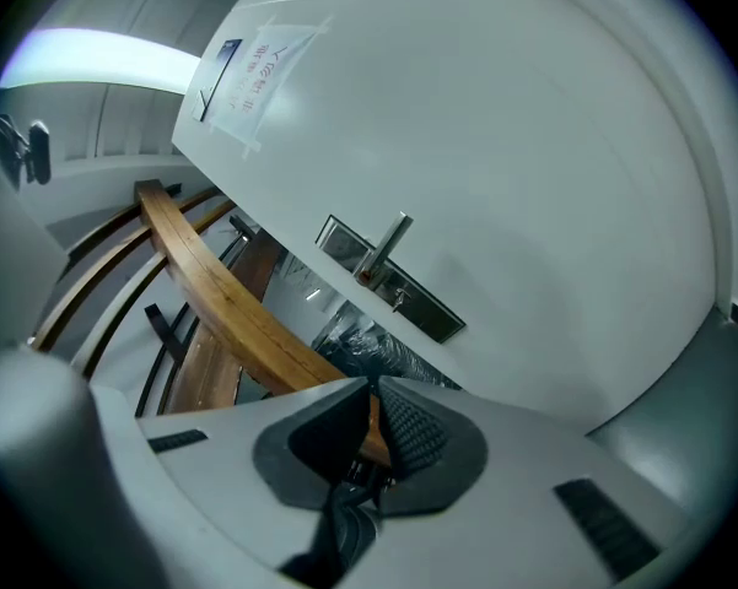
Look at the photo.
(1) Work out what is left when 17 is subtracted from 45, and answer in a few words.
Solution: Twenty-eight
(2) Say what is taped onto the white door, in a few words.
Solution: A paper sign
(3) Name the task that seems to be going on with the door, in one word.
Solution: Opening
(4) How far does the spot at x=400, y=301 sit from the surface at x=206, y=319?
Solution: 66.1 centimetres.
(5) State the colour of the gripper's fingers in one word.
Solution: Black
